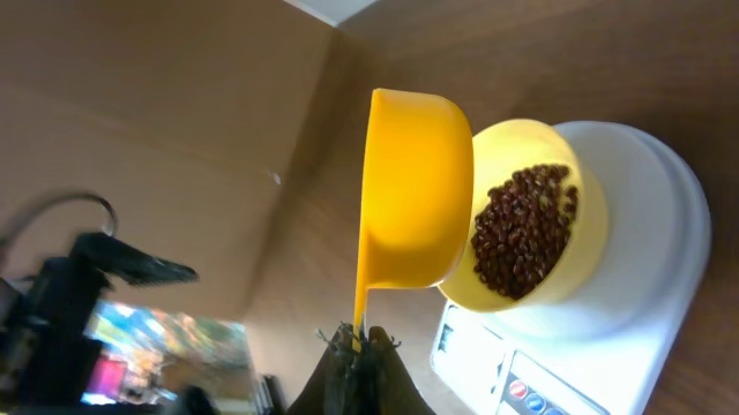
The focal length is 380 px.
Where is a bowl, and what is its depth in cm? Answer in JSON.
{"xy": [520, 143], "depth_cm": 24.2}
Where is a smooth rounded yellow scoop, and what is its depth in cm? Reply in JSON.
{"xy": [417, 182], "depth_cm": 9.4}
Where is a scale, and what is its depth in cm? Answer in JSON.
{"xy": [562, 357], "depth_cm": 22.7}
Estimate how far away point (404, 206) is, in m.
0.09
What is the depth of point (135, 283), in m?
0.31
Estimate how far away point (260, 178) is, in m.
0.95
